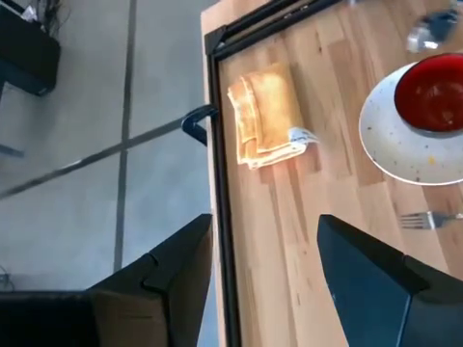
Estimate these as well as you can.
Turning the image 90 degrees counterclockwise, in which half would the red bowl @ (448, 87) land, bottom or top?
top
Would someone who claims the red bowl @ (448, 87) lies right of the image centre be mistaken?
no
